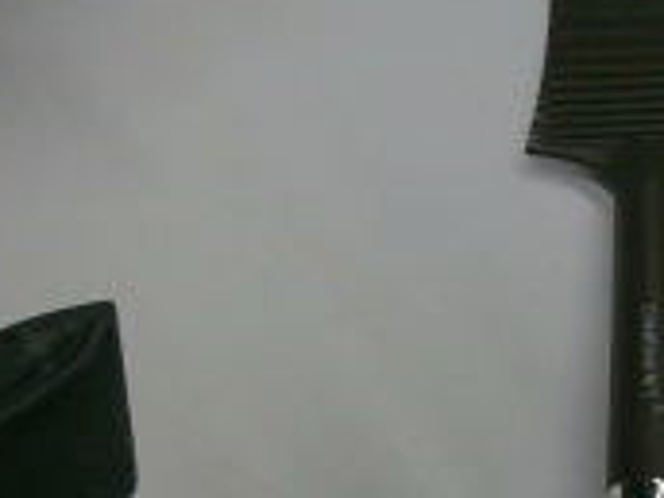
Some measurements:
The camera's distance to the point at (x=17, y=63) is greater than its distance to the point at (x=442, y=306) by 8 cm.
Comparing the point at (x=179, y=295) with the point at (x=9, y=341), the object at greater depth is the point at (x=179, y=295).
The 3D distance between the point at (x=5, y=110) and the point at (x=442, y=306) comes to 16 cm.
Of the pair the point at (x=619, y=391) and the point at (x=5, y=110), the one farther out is the point at (x=5, y=110).
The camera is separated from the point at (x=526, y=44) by 28 cm.
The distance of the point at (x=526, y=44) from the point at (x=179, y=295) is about 14 cm.
